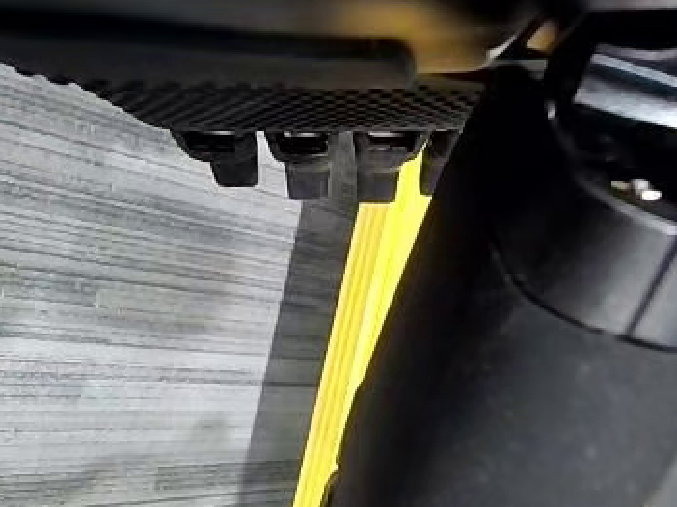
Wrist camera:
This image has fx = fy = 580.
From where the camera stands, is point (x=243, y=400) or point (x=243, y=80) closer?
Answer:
point (x=243, y=80)
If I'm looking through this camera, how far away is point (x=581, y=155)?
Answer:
~0.060 m
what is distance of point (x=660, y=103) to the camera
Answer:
~0.062 m
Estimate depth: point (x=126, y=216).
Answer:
~0.600 m
